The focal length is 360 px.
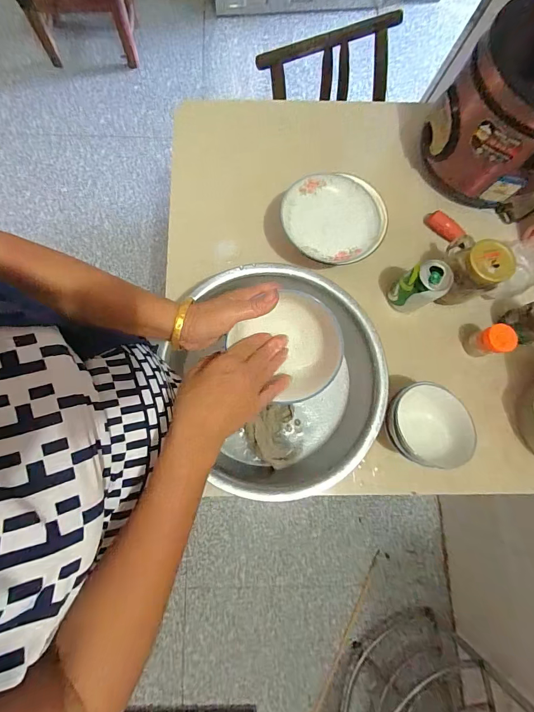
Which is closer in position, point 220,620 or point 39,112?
point 220,620

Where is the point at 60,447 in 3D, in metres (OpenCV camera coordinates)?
(-0.135, 0.058, 0.234)

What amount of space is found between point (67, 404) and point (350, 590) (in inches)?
49.69

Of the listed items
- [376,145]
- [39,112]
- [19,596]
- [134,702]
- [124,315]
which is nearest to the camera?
[19,596]

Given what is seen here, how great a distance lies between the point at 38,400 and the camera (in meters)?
0.228

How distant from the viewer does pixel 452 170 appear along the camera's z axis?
2.301 ft

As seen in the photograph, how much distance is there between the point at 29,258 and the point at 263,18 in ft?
6.024

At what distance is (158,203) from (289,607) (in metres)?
1.437

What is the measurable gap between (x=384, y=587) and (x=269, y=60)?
1497mm

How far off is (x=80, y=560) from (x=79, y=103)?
1756 millimetres

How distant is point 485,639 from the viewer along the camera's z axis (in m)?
1.128

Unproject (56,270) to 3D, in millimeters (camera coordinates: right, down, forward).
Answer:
(-203, -83, 328)

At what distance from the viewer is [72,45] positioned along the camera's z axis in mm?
1372

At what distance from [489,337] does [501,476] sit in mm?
235

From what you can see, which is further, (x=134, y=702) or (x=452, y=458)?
(x=134, y=702)

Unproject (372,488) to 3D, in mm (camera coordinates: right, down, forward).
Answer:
(174, 217, 662)

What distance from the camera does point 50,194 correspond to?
1288 millimetres

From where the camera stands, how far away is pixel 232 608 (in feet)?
3.902

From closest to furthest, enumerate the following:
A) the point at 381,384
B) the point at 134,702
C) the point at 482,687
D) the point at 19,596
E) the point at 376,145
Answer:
the point at 19,596
the point at 381,384
the point at 376,145
the point at 482,687
the point at 134,702

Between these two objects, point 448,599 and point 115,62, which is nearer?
point 448,599

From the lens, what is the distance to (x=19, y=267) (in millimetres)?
307

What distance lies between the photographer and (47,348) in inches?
9.57

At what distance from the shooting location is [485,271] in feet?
1.977
